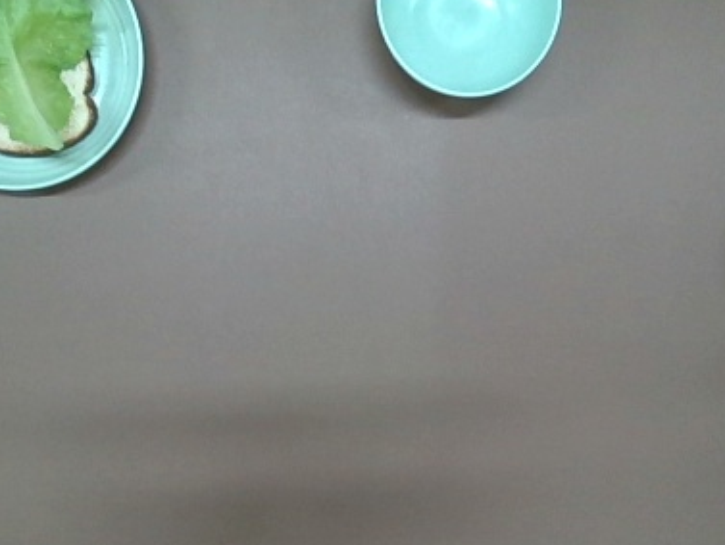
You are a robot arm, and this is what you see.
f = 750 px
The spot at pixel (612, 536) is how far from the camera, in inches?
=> Depth: 25.0 in.
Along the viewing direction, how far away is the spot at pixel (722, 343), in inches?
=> Its depth is about 25.0 in.
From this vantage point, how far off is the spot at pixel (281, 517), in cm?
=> I'd say 61.1 cm.
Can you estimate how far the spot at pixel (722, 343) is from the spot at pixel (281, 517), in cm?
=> Looks like 40.2 cm.
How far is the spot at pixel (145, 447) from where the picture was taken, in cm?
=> That's 60.1 cm.
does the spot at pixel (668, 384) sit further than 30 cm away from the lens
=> yes
